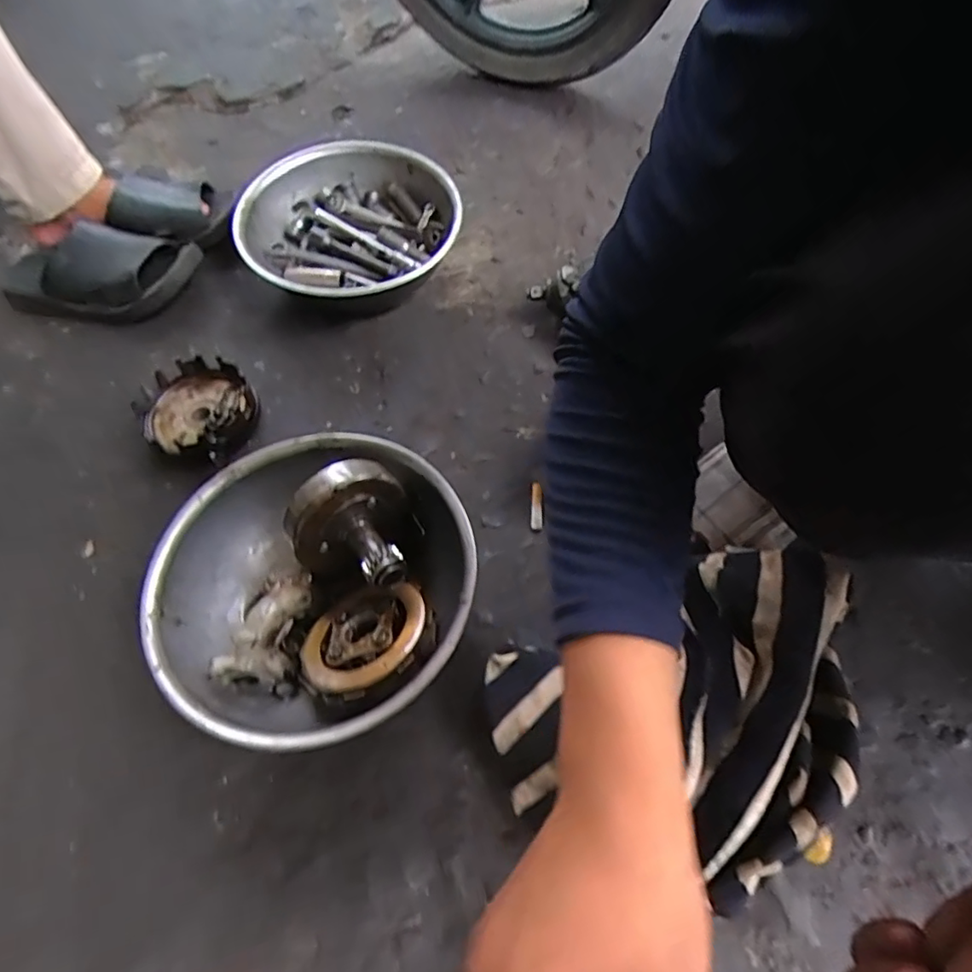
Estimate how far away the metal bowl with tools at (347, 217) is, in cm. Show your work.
Endpoints: (230, 223), (462, 223)
Actual span ≈ 29.3 cm
Apparent span = 462 − 230 = 232 px
Focal length ≈ 580 px
Depth = focal length × actual span ÷ apparent span = 580 × 29.3 ÷ 232 = 73.2 cm
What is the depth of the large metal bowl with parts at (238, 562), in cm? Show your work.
Endpoints: (141, 591), (475, 591)
Actual span ≈ 28.5 cm
Apparent span = 475 − 141 = 334 px
Depth = focal length × actual span ÷ apparent span = 580 × 28.5 ÷ 334 = 49.5 cm
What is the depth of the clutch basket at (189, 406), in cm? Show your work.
Endpoints: (133, 406), (260, 406)
Actual span ≈ 13.4 cm
Apparent span = 260 − 133 = 127 px
Depth = focal length × actual span ÷ apparent span = 580 × 13.4 ÷ 127 = 61.2 cm
